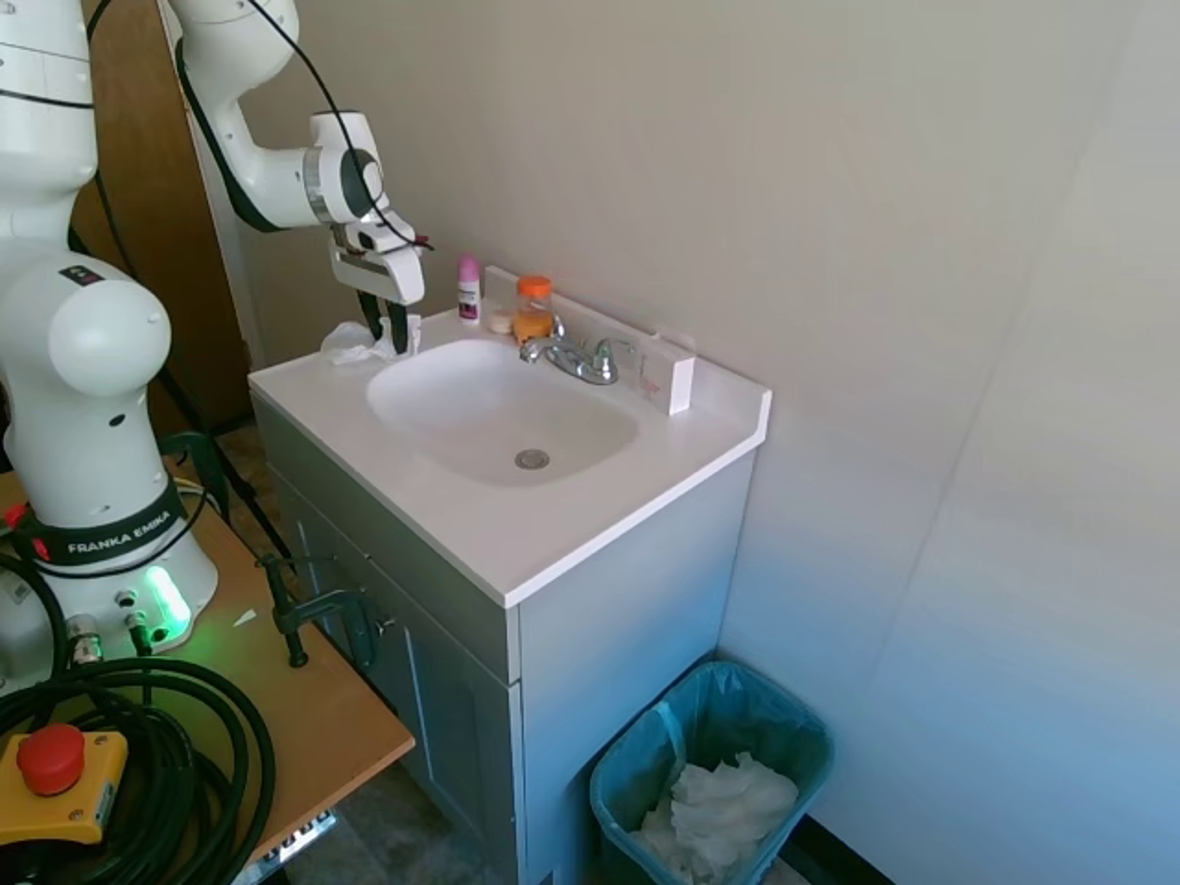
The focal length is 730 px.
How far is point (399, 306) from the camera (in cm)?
108.4
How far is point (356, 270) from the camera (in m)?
1.094
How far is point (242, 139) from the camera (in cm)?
86.3
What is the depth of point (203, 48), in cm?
72.1
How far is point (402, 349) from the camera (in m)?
1.129
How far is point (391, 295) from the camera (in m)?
1.050
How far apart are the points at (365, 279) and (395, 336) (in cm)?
9.3
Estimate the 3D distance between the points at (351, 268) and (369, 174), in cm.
20.2
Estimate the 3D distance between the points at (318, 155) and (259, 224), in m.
0.119
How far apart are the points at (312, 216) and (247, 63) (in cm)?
21.5
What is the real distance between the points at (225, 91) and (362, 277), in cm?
34.7
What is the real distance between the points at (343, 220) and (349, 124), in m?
0.129
